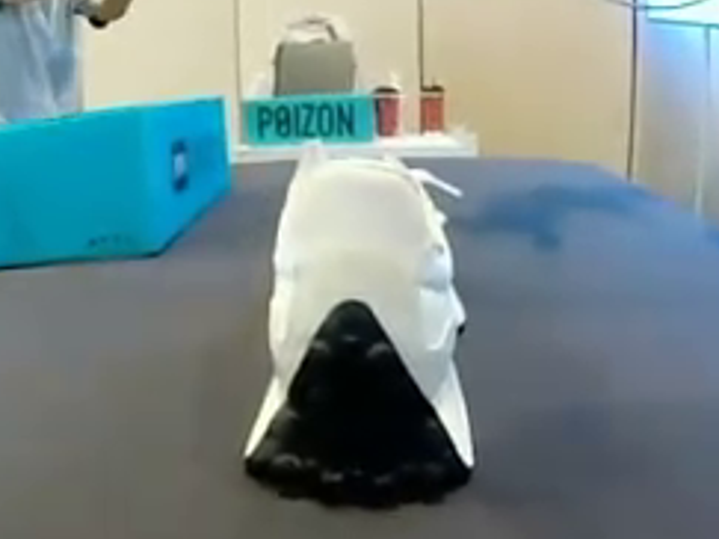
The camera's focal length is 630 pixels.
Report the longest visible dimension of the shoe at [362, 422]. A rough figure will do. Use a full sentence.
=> Measured end to end, the shoe at [362, 422] is approximately 0.13 m.
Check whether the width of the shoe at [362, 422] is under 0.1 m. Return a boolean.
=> True
